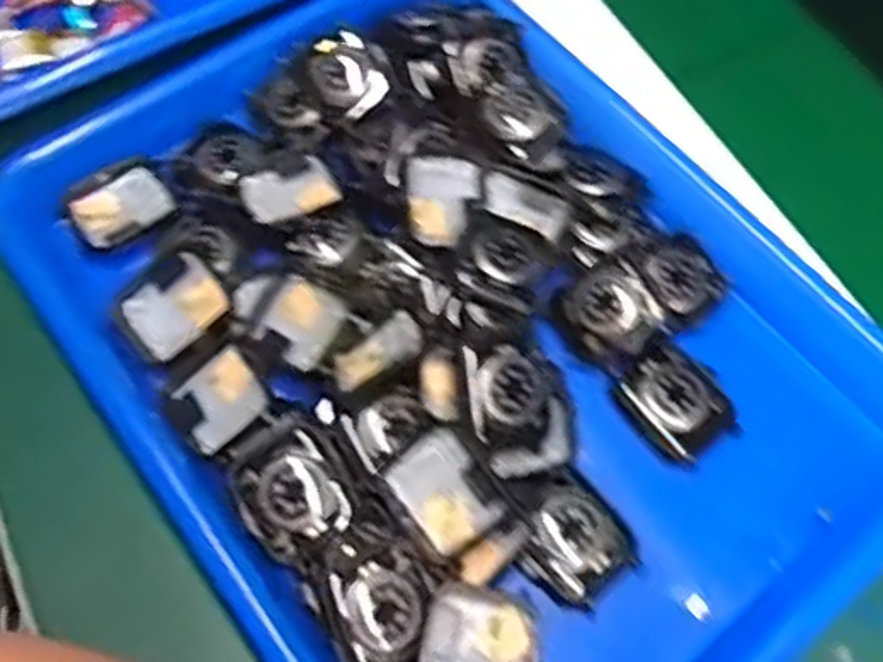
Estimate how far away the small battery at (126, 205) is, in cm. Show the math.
Endpoints: (75, 231), (162, 178)
Physical span ≈ 4.4 cm
Span in pixels = √((162 − 75)² + (231 − 178)²) = 102 px
Focal length ≈ 1000 px
Distance from the camera = focal length × physical span / span in pixels = 1000 × 4.4 / 102 = 43.1 cm
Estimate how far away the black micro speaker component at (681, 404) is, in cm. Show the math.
Endpoints: (635, 360), (710, 447)
Physical span ≈ 4.5 cm
Span in pixels = √((710 − 635)² + (447 − 360)²) = 115 px
Distance from the camera = focal length × physical span / span in pixels = 1000 × 4.5 / 115 = 39.1 cm
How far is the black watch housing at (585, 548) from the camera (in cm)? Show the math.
Endpoints: (527, 489), (612, 582)
Physical span ≈ 4.5 cm
Span in pixels = √((612 − 527)² + (582 − 489)²) = 126 px
Distance from the camera = focal length × physical span / span in pixels = 1000 × 4.5 / 126 = 35.7 cm
